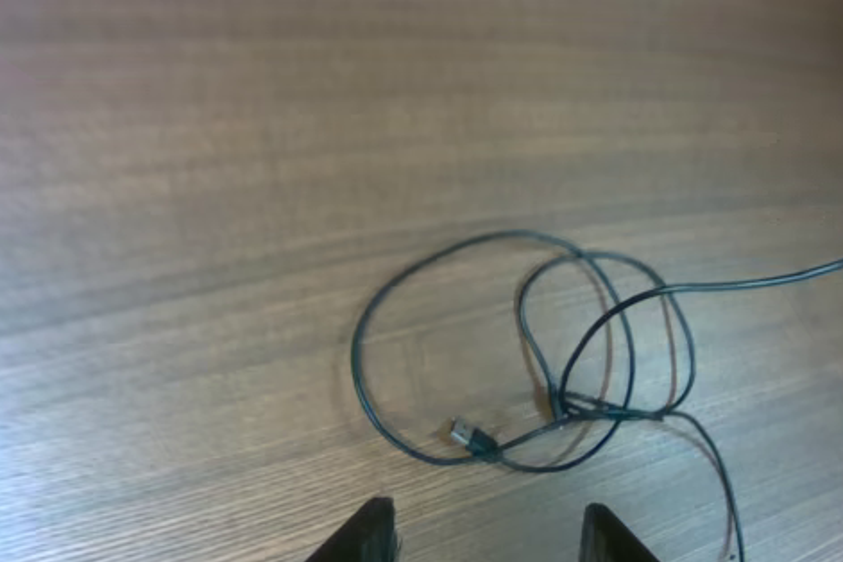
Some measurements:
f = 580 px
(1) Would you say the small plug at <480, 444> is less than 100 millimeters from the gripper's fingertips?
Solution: no
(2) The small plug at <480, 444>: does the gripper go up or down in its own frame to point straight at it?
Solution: down
